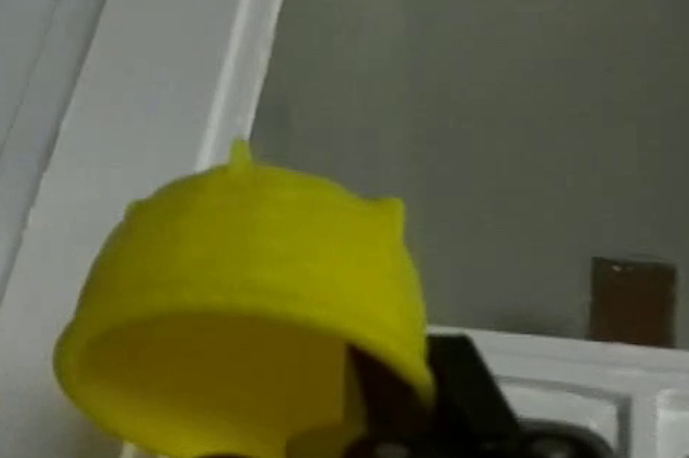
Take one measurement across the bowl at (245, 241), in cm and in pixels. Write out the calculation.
Real span: about 5.1 cm
Edge pixels: (95, 260), (434, 387)
Apparent span = sqrt((434 - 95)^2 + (387 - 260)^2) = 362 px
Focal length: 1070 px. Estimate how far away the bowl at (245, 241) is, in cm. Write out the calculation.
Depth = focal length * real span / apparent span = 1070 * 5.1 / 362 = 15.1 cm
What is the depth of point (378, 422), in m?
0.145
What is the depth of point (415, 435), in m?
0.136
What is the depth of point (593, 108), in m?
0.390
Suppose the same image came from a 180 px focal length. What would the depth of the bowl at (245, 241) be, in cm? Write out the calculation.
Depth = focal length * real span / apparent span = 180 * 5.1 / 362 = 2.5 cm
